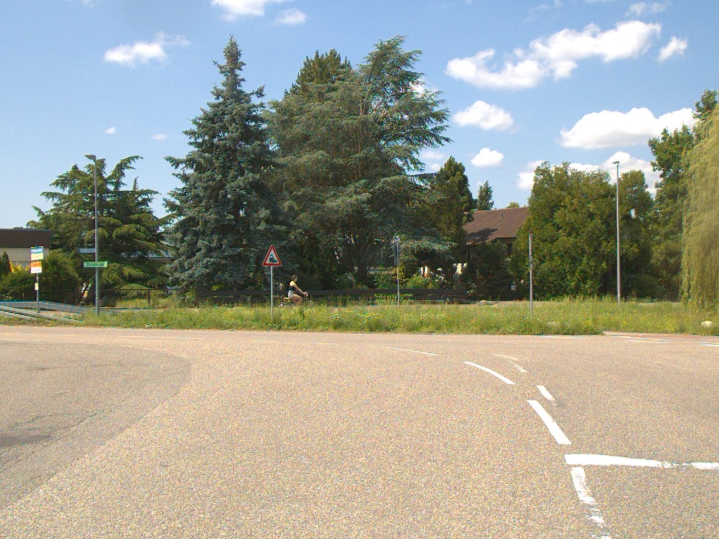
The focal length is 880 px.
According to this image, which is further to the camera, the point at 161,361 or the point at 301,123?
the point at 301,123

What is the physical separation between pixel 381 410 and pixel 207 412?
1.89 m

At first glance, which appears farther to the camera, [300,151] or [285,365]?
[300,151]

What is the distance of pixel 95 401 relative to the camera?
1048cm

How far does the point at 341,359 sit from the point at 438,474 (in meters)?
8.60

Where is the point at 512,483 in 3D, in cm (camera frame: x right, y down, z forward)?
(112, 150, 646)

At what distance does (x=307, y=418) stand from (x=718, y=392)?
5561 mm

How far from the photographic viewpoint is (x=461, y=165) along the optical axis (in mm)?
67953

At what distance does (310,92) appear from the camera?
65.1 metres

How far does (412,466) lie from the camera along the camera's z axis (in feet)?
22.5

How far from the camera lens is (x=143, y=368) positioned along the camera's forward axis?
13934 millimetres

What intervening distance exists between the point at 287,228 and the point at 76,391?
39820 mm

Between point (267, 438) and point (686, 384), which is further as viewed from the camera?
point (686, 384)

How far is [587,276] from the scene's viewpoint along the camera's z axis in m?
57.5

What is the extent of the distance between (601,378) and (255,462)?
6960 millimetres

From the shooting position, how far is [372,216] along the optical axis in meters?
55.2

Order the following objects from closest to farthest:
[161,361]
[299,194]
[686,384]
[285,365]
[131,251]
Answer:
1. [686,384]
2. [285,365]
3. [161,361]
4. [299,194]
5. [131,251]

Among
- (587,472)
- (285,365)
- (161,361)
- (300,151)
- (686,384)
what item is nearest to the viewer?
(587,472)

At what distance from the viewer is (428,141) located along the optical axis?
59.9m

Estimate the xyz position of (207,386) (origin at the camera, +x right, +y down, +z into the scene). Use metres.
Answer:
(-1.99, 1.47, 11.69)

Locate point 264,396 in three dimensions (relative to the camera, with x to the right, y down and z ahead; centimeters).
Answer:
(-114, 147, 1076)

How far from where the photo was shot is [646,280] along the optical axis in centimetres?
5881

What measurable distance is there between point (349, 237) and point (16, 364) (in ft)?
148
